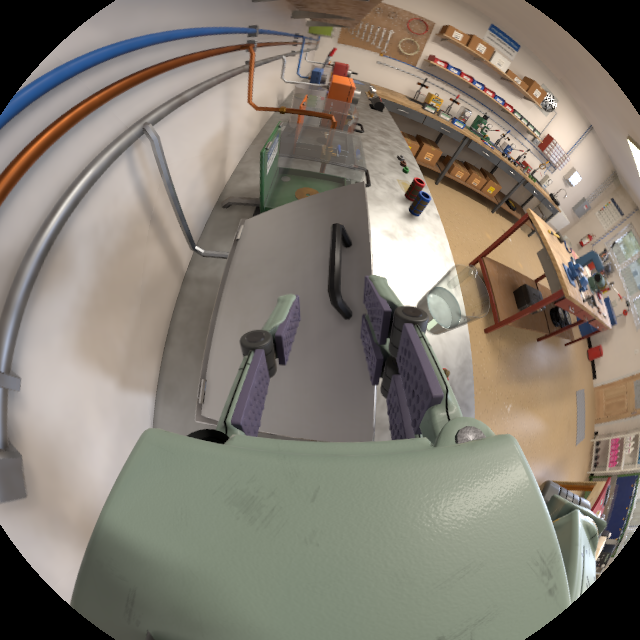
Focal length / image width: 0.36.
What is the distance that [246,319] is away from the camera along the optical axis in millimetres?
251

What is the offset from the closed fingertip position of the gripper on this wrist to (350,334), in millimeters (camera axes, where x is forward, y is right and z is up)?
(63, 20, -12)

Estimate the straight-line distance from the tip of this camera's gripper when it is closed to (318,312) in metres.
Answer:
0.085

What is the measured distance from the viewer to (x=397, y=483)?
0.029 meters

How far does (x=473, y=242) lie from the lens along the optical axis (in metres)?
2.127

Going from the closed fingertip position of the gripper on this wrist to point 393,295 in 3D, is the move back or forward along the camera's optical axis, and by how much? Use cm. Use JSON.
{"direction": "back", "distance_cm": 2.3}

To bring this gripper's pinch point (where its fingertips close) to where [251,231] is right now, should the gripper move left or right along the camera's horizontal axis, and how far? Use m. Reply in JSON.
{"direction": "left", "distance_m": 0.109}

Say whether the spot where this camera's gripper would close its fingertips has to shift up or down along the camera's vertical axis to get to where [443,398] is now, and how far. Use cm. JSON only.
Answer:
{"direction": "down", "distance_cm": 2.0}

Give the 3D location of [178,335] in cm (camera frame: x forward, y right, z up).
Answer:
(39.3, -28.0, -3.1)

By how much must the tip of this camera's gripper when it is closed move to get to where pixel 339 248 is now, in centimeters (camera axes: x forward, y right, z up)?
(5.5, 1.0, 6.1)

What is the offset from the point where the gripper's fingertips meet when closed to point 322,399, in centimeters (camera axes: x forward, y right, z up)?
(5.2, -0.4, -6.5)

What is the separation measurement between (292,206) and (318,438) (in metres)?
0.291

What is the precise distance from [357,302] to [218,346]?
0.563ft

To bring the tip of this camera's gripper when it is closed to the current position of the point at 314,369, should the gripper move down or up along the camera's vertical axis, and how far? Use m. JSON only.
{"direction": "down", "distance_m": 0.042}

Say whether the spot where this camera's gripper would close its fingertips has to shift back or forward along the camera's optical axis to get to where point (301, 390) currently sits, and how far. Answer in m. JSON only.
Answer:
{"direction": "forward", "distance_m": 0.062}

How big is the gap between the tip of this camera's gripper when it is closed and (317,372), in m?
0.077

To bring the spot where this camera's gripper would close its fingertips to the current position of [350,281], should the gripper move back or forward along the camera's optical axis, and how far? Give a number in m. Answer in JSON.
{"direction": "forward", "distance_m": 0.082}

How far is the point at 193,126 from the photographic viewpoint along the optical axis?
0.909ft

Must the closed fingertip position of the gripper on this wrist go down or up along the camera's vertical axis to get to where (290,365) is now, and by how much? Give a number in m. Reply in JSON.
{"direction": "down", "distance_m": 0.041}

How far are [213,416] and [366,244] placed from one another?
0.818 feet
